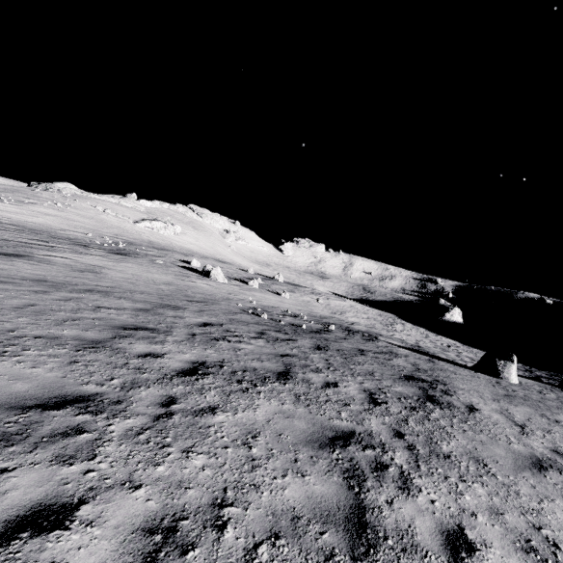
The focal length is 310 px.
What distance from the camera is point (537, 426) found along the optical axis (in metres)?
8.06

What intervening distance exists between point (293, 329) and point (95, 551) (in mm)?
11679

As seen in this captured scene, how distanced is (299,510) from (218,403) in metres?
2.30

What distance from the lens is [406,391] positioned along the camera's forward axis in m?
8.25

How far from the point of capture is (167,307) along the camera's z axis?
39.0ft

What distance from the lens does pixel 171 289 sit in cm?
1675

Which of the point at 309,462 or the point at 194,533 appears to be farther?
the point at 309,462

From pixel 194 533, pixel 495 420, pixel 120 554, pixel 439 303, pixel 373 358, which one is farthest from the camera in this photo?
pixel 439 303

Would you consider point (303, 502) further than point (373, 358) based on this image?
No

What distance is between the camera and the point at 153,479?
3.23 meters

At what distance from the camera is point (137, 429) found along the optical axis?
13.1ft

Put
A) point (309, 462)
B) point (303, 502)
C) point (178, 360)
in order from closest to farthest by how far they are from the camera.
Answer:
point (303, 502)
point (309, 462)
point (178, 360)

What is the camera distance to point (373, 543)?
3096 mm

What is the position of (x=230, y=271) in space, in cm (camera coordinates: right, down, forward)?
(-636, -114, 3904)

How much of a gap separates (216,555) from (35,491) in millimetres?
1730

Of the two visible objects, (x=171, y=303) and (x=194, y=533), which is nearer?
(x=194, y=533)

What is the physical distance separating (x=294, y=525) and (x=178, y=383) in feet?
10.6

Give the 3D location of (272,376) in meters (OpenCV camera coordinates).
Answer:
(-0.20, 2.19, 7.01)

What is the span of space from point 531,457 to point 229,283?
24.0m

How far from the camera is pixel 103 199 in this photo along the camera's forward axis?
70.3m

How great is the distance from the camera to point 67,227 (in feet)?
114

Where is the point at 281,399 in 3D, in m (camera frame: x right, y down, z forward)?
(0.00, 2.29, 5.90)

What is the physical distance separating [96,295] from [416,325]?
115 feet
